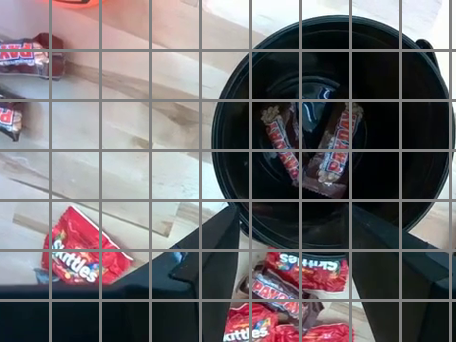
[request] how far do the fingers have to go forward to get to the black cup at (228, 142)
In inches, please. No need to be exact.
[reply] 4in
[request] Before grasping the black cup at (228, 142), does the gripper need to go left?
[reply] Yes
